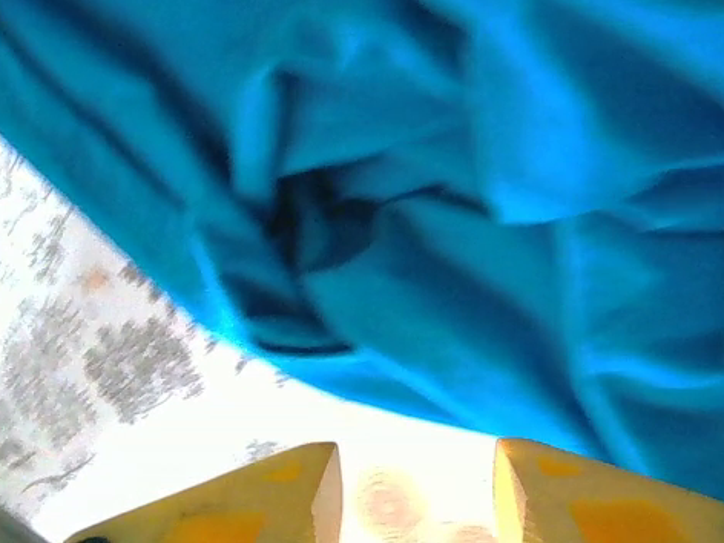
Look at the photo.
* **distance camera to the point at (668, 89):** 15 centimetres
* **the point at (436, 126) depth value:** 19 centimetres
* **the point at (347, 272) camera range:** 21 centimetres
* **the point at (640, 22) depth:** 15 centimetres
* **front-most of the point at (155, 493), the point at (253, 189):** the point at (253, 189)
* **the point at (342, 224) camera distance:** 23 centimetres
* **the point at (668, 89)–the point at (347, 272) distance:** 12 centimetres
